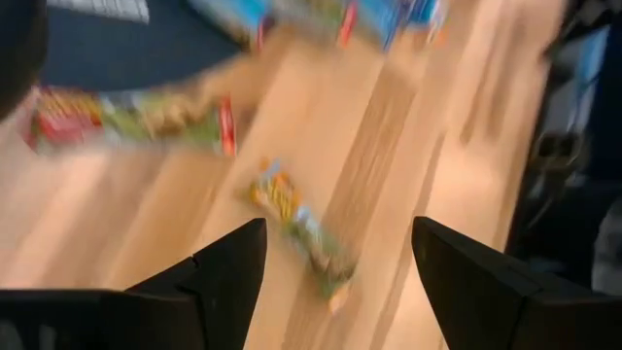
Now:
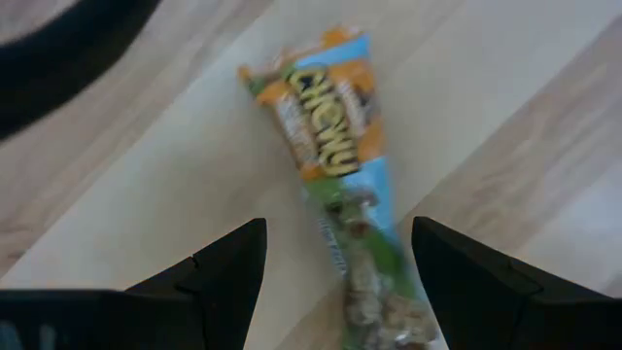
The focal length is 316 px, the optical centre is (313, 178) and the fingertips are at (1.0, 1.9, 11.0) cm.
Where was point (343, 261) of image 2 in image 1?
[305, 248]
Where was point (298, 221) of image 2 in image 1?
[279, 242]
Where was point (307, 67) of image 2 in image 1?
[263, 178]
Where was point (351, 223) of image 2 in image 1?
[302, 234]
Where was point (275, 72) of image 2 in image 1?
[251, 183]
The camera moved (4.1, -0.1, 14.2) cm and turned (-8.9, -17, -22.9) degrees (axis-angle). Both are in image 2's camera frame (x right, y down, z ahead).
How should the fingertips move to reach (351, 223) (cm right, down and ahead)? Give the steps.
Same point in image 1: (302, 234)
Lens distortion: small
Corrected for the turn = (302, 234) rotated by (8.9, 17, 22.9) degrees = (383, 196)
Disparity in x = 383 − 351 = 32 px
Pixels from centre = 383 − 313 = 70 px
Depth = (focal length × move right − pixels from centre × move ahead) / disparity = (316 × 4.1 − 70 × 14.2) / 32 = (1295.6 − 994) / 32 = 301.6 / 32 = 9.4 cm
Right of the camera = (x − centre x) × depth / focal length = (351 − 313) × 9.4 / 316 = 1.1 cm
Down from the camera = (y − centre y) × depth / focal length = (223 − 178) × 9.4 / 316 = 1.3 cm
Offset = (right, down, depth) − fingertips = (1.1, 1.3, 9.4) − (1.0, 1.9, 11.0) = (0.1, -0.6, -1.6) cm
Between the fingers? yes
